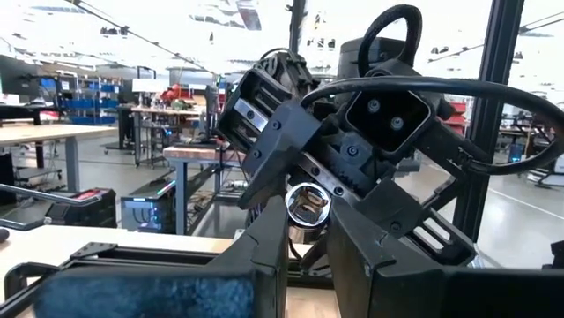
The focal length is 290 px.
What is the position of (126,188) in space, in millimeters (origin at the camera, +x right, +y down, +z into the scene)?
(-1871, 323, 3373)

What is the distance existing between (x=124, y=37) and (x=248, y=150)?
538.9 cm

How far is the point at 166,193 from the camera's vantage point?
1.934 meters

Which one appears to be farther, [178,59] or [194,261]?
[178,59]

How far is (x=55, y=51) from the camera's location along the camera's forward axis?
4.366 meters

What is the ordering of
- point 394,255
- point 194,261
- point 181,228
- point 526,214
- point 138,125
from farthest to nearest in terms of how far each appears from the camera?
point 138,125, point 526,214, point 181,228, point 194,261, point 394,255

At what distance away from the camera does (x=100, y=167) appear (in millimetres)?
4260

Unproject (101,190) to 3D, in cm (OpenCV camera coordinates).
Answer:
(-146.5, 23.3, 227.7)

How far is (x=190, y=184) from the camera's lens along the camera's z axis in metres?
2.036

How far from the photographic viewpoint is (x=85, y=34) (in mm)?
4369

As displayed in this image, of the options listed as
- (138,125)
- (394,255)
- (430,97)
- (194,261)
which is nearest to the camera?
(394,255)

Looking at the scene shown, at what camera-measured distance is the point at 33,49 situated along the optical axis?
4.303 m

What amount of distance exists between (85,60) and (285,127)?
5.841m

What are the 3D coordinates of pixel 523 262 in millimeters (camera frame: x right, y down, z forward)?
(2056, 870, 2424)

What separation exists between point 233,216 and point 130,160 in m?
3.297

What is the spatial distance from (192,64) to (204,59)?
24.1 cm

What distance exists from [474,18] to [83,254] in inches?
190.93

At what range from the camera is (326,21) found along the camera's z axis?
3.911 metres

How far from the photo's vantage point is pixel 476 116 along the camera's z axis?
482mm

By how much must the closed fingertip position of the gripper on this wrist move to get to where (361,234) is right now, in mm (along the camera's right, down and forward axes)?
(10, 0, -36)

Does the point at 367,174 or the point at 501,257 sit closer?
the point at 367,174

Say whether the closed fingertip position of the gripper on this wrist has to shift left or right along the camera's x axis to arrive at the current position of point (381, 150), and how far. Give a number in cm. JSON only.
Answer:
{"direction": "right", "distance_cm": 5.3}

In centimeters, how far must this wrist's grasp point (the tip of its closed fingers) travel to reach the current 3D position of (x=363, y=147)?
9.2

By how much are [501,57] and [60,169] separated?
4.598m

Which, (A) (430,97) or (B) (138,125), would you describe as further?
(B) (138,125)

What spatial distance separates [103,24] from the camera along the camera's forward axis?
14.405 feet

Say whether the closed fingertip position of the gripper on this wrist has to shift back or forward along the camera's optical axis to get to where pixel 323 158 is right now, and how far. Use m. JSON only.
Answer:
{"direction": "forward", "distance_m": 0.082}
